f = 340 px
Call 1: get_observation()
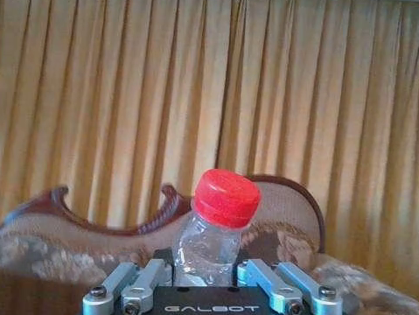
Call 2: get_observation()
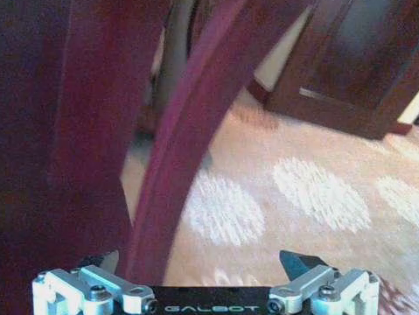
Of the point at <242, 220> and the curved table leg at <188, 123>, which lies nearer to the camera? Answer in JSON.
{"result": "curved table leg at <188, 123>"}

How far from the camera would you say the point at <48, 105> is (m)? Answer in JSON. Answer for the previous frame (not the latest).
{"result_m": 2.29}

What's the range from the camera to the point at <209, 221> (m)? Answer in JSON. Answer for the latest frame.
{"result_m": 1.04}

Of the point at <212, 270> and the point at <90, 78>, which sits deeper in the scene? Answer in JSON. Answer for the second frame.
{"result": "point at <212, 270>"}

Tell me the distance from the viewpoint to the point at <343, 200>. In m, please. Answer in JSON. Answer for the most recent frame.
{"result_m": 1.46}

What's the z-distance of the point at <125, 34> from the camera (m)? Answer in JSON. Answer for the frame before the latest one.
{"result_m": 2.34}

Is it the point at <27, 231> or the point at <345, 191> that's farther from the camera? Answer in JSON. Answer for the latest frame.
{"result": "point at <345, 191>"}

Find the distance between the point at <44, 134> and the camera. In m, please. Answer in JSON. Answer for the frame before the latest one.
{"result_m": 2.27}

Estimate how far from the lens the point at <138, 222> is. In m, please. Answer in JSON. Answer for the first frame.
{"result_m": 2.24}

